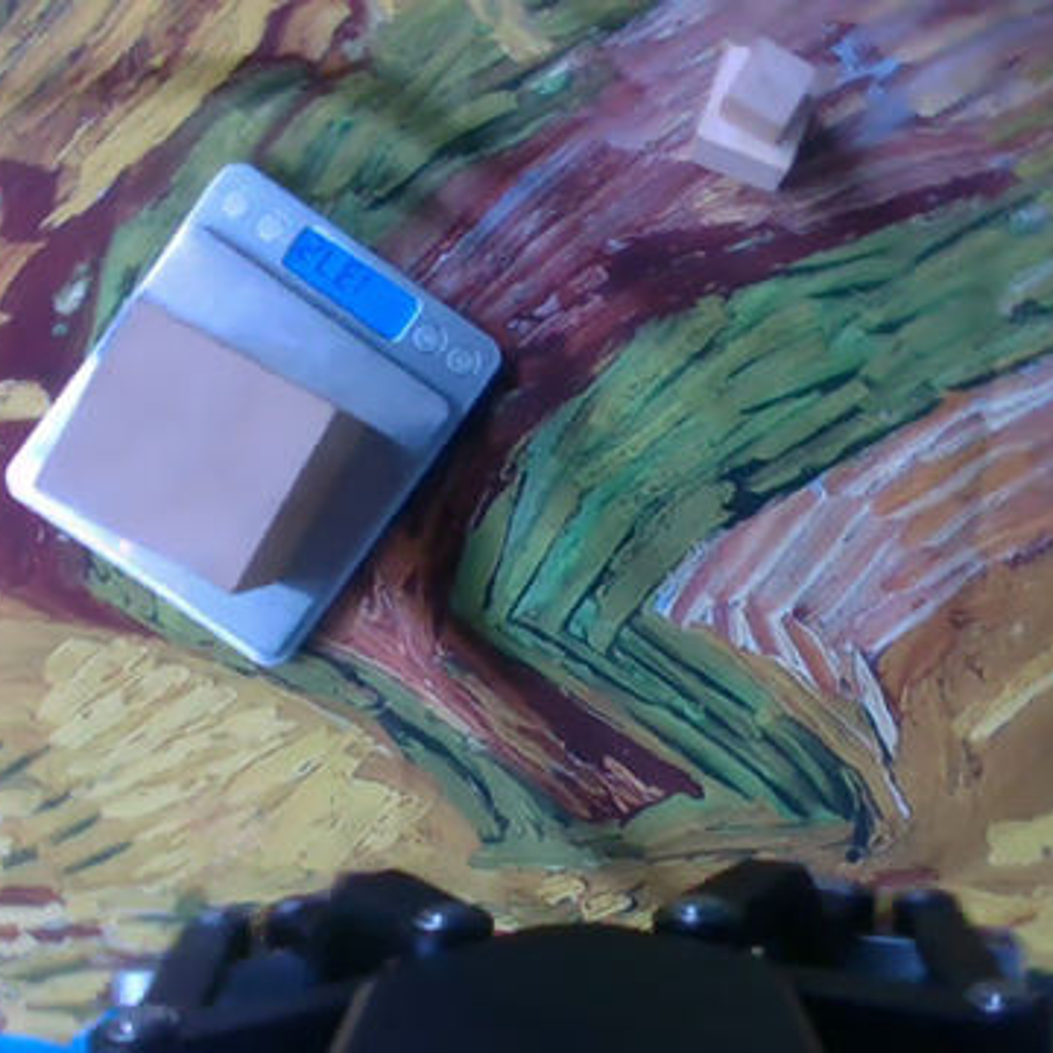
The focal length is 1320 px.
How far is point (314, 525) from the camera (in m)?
0.412
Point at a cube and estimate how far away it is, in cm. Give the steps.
Location: (200, 454)
Edge pixels: (82, 392), (313, 519)
Apparent span = √((313 - 82)² + (519 - 392)²) = 264 px
Actual span ≈ 7.1 cm
Depth = focal length × actual span / apparent span = 1320 × 7.1 / 264 = 35.5 cm
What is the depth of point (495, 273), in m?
0.424
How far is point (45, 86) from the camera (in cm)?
42.0
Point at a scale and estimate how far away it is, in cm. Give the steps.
Location: (267, 279)
Edge pixels: (138, 578), (370, 255)
Apparent span = √((370 - 138)² + (578 - 255)²) = 398 px
Actual span ≈ 12.4 cm
Depth = focal length × actual span / apparent span = 1320 × 12.4 / 398 = 41.1 cm
